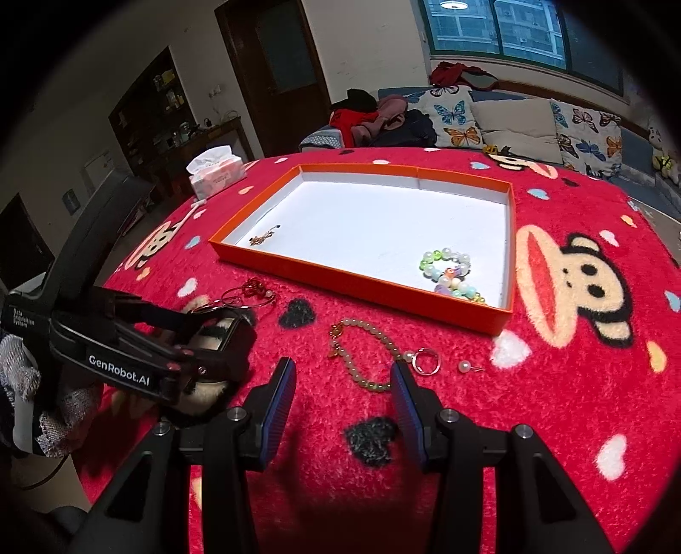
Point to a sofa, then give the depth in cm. column 510, row 124, 110 centimeters
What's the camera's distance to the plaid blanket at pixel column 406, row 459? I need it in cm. This photo doesn't show any plaid blanket.
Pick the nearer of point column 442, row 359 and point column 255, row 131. Point column 442, row 359.
